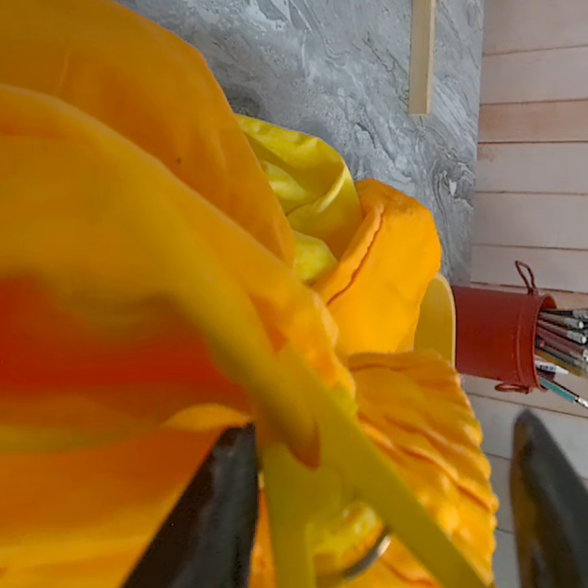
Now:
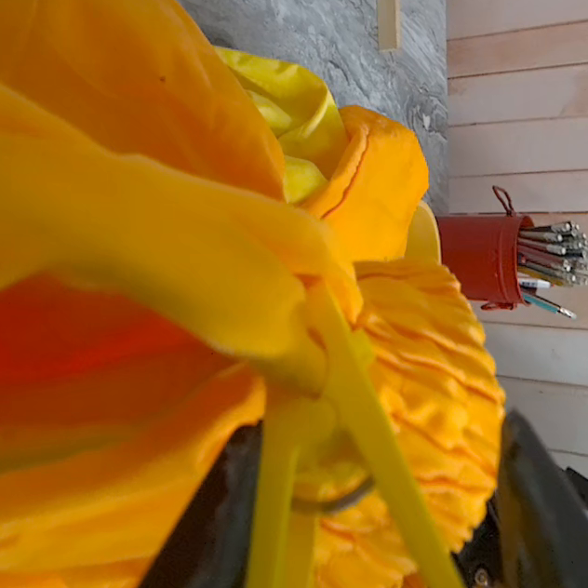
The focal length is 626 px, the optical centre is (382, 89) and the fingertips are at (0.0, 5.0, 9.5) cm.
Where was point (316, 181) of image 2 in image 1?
[325, 262]
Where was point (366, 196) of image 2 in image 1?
[375, 278]
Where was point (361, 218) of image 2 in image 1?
[369, 300]
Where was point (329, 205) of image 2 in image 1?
[337, 287]
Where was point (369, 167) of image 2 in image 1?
[381, 247]
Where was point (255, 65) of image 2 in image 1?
[275, 136]
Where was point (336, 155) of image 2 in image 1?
[348, 234]
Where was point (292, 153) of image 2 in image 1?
[304, 230]
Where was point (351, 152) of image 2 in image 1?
[363, 231]
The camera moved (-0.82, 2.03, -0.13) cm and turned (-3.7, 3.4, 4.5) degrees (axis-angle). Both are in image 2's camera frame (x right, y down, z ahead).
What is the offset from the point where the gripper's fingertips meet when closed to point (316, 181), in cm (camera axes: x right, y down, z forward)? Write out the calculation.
Match in image 1: (325, 262)
Lens distortion: small, but non-square pixels can throw off triangulation
Depth by eye ≈ 31.1 cm
Right of the camera ≈ -3.3 cm
Down from the camera ≈ 4.3 cm
From the fingertips = (right, down, depth) - fingertips = (-3.3, 4.3, 31.1) - (0.0, 5.0, 9.5) = (-3.3, -0.7, 21.6) cm
Between the fingers? no
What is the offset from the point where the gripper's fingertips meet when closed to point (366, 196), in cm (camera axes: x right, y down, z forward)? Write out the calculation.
Match in image 1: (375, 278)
Lens distortion: small, but non-square pixels can throw off triangulation
Depth by eye ≈ 34.2 cm
Right of the camera ≈ -0.9 cm
Down from the camera ≈ 5.5 cm
From the fingertips = (right, down, depth) - fingertips = (-0.9, 5.5, 34.2) - (0.0, 5.0, 9.5) = (-0.9, 0.5, 24.7) cm
Between the fingers? no
